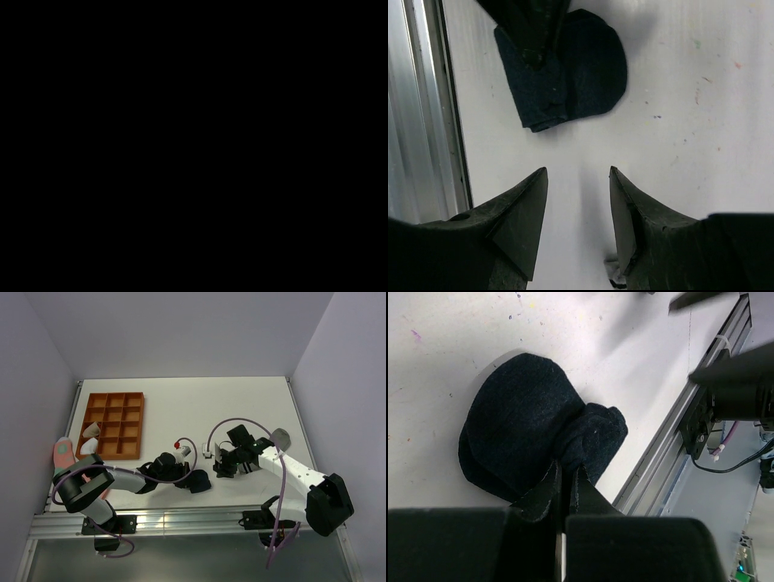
Q: Check whether the end effector's approach axis comes within 20 mm of the dark navy sock located at (517, 428).
A: nope
Q: depth of the dark navy sock located at (517, 428)
(Unit: mm) Use a full sentence.
A: The estimated depth of the dark navy sock located at (517, 428) from the camera is 135 mm.
